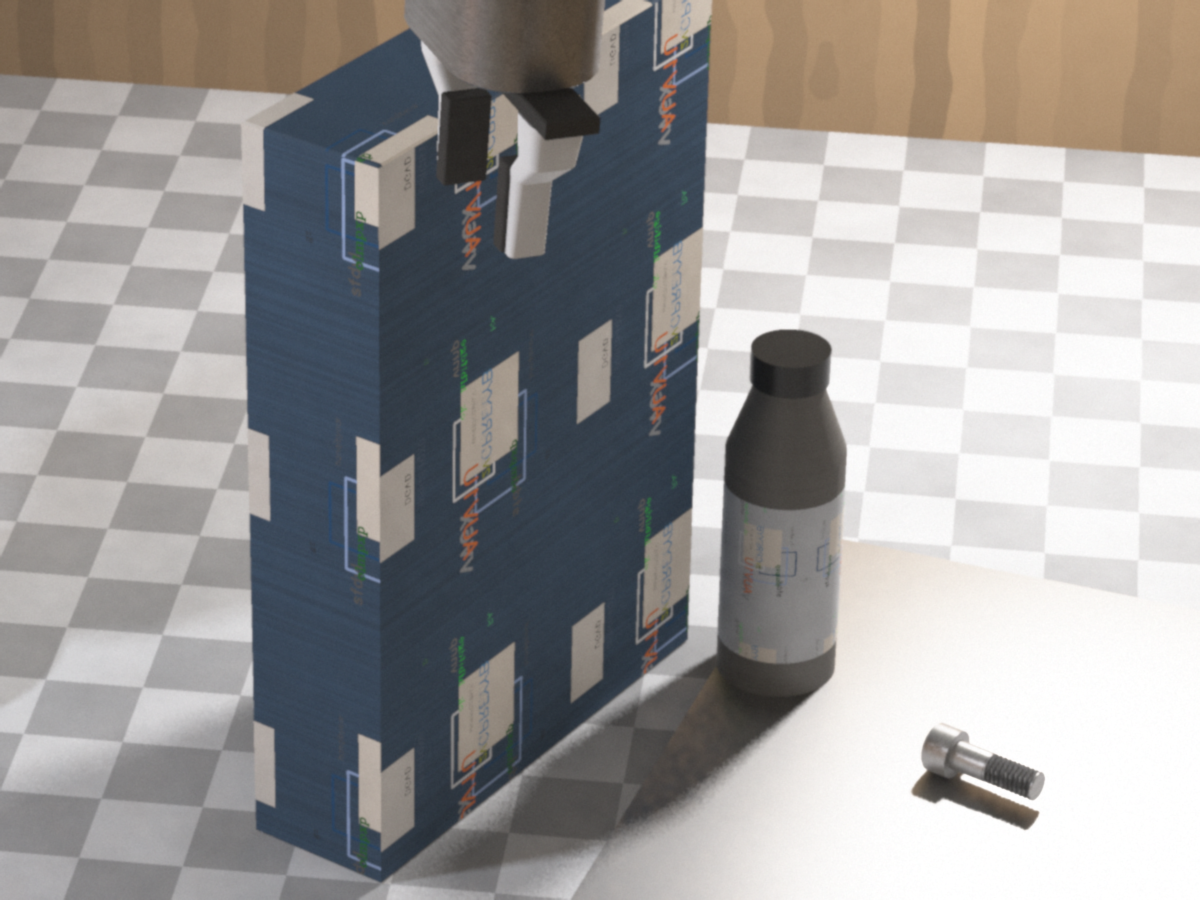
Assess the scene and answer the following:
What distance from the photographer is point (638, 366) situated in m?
1.607

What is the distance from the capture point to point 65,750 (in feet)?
5.356

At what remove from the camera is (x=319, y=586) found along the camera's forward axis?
1518mm

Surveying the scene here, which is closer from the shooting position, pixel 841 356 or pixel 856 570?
pixel 856 570

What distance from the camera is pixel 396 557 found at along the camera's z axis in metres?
1.504

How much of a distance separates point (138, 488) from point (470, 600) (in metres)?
0.284

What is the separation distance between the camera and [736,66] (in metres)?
2.090

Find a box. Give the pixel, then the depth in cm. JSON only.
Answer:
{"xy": [463, 435], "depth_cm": 151.7}

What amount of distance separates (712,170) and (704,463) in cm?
27.3

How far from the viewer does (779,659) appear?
1.663 metres

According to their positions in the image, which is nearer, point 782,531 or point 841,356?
point 782,531

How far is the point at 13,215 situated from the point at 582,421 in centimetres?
50.6

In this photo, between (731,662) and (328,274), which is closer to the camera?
(328,274)

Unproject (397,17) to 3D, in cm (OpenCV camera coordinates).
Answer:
(-9.6, -20.6, 209.7)

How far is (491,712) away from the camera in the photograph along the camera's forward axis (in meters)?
1.593

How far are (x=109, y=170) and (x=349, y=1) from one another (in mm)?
145

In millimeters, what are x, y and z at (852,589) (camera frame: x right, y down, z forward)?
(100, 55, 1740)

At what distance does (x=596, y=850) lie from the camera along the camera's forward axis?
158.4 cm
